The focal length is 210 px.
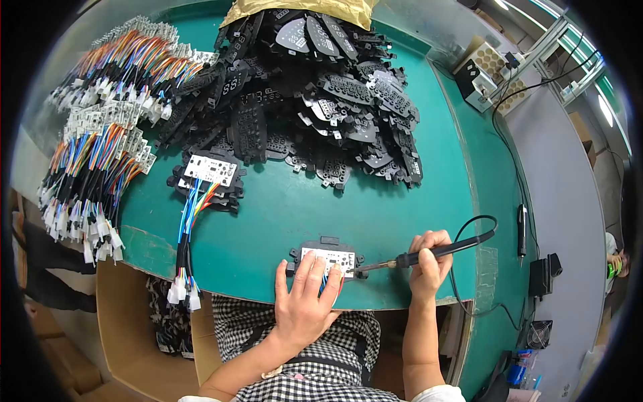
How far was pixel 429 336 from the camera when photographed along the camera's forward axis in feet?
0.883

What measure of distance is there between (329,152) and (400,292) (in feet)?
0.909

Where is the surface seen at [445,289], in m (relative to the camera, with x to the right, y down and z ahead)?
(0.245, 0.164, 0.342)

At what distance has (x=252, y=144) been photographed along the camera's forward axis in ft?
1.033

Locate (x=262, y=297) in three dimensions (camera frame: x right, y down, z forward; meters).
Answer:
(-0.088, 0.126, 0.266)

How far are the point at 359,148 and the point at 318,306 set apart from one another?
267mm

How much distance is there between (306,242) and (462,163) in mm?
471

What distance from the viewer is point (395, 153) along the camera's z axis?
36.8 centimetres

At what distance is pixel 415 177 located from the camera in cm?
38.3

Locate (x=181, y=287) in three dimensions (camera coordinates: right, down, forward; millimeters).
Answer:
(-198, 109, 221)

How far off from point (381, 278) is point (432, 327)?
133mm

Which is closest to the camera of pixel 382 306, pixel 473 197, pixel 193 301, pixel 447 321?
pixel 193 301

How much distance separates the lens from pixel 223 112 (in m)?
0.309

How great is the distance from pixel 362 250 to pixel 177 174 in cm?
32.2

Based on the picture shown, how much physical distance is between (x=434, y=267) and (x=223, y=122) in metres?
0.401

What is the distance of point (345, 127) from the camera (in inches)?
11.88

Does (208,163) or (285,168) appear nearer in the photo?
(208,163)

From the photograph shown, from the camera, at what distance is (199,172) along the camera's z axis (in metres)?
0.266

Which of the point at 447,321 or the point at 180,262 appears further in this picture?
the point at 447,321

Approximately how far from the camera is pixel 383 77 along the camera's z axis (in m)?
0.346

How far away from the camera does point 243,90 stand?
312mm

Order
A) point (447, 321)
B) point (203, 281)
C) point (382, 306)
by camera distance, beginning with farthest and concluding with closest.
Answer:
point (447, 321) → point (382, 306) → point (203, 281)
